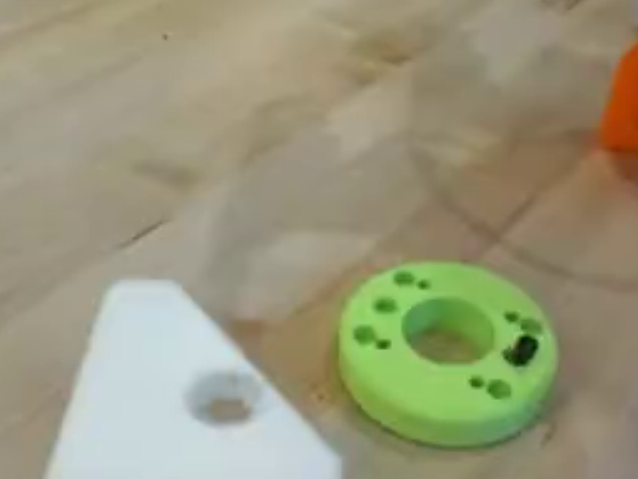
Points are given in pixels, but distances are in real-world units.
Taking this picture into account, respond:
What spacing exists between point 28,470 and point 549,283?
0.238 meters

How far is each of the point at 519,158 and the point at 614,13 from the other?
0.209 meters

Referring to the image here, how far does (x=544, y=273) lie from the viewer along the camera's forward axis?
42.9cm

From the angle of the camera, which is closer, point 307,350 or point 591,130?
point 307,350

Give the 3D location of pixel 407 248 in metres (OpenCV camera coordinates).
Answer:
(0.043, 0.004, 0.439)

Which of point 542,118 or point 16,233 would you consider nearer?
point 16,233

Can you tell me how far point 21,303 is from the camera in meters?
0.406

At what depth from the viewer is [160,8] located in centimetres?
63.0

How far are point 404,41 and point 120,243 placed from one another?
0.260 meters

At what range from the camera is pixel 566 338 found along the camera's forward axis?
0.397 metres

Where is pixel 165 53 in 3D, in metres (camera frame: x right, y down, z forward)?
(-0.099, -0.120, 0.581)

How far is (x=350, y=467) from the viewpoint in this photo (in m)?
0.344

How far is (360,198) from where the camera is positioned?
470 millimetres

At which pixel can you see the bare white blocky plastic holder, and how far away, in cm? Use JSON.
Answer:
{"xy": [198, 445], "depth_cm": 10.6}

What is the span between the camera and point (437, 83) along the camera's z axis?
1.840 ft

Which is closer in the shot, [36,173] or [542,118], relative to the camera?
[36,173]

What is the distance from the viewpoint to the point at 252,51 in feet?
1.922

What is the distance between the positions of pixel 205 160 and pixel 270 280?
10.2 cm
